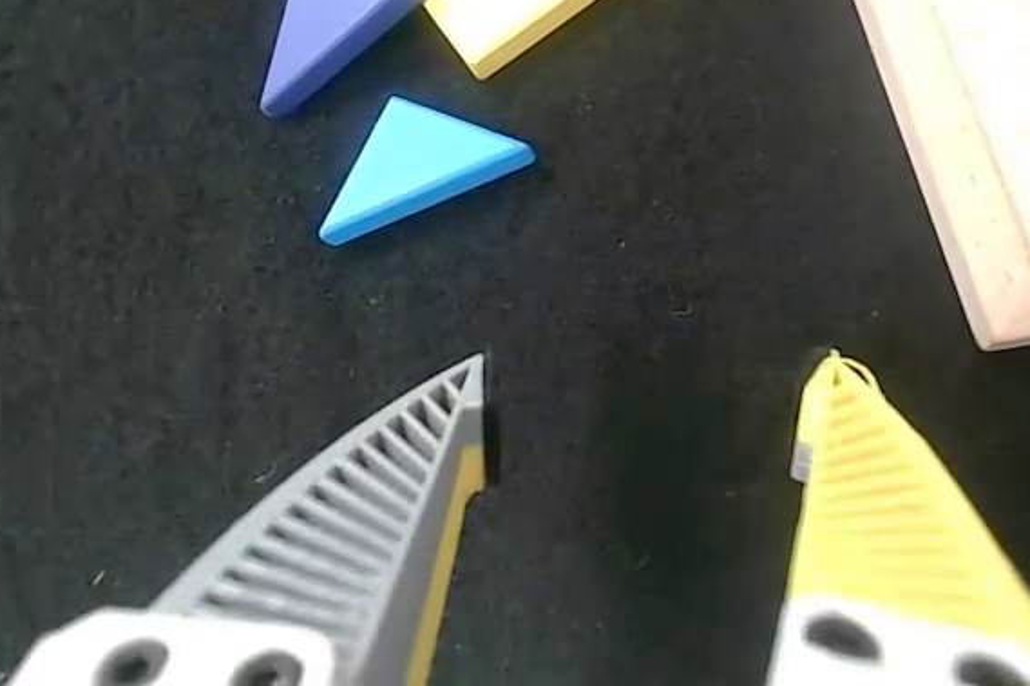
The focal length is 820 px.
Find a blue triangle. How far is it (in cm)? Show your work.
Location: (417, 167)
Endpoints: (388, 104), (431, 207)
Apparent span = sqrt((431 - 388)^2 + (207 - 104)^2) = 112 px
Real span ≈ 2.5 cm
Depth = focal length * real span / apparent span = 820 * 2.5 / 112 = 18.3 cm
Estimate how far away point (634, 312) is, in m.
0.16
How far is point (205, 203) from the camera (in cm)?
19.3
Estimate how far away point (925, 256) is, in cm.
15.0
